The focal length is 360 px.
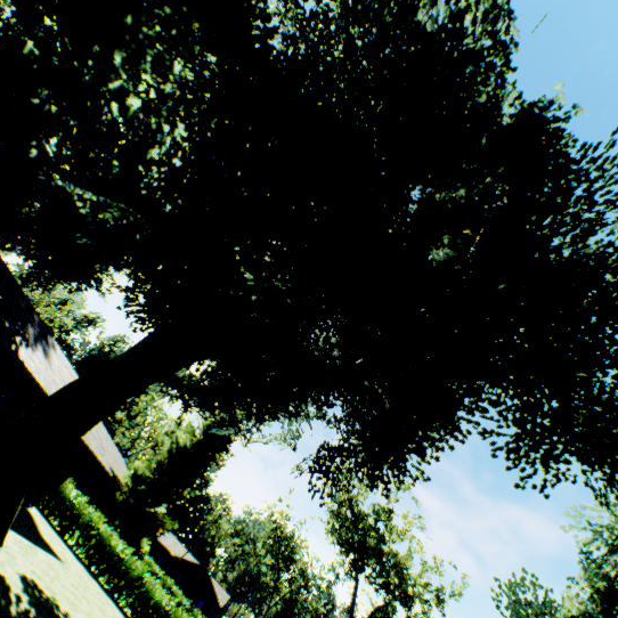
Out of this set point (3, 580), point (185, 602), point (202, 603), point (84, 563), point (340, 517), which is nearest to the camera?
point (3, 580)

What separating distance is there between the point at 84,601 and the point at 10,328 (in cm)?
1117

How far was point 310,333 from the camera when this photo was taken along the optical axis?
20613 mm

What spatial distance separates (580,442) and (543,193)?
9506 millimetres

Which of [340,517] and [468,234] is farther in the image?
[340,517]

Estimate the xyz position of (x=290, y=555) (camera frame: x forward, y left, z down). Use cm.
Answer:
(5829, 294, 4056)

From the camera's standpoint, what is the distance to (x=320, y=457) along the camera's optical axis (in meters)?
19.3

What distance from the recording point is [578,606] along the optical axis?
61.6 ft

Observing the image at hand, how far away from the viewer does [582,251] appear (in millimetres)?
14910

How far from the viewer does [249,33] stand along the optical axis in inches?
394

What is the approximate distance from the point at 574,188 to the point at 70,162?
16274 mm

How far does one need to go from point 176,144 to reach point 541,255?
12828mm

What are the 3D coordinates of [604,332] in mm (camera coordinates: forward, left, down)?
(13112, -11089, 896)

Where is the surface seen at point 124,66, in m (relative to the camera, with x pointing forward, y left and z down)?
(10.59, 5.03, -6.64)

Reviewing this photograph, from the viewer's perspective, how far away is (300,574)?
61634 mm

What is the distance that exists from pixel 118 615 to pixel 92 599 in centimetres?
282

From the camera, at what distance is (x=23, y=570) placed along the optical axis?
11.2 meters

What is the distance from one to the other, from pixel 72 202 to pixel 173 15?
83.4 feet

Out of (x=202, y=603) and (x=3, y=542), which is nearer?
(x=3, y=542)

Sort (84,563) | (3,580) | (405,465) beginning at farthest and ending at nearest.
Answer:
(84,563), (405,465), (3,580)

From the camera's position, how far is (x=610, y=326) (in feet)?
40.6

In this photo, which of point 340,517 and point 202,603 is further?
point 202,603

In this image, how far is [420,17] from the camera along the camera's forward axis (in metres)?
13.1
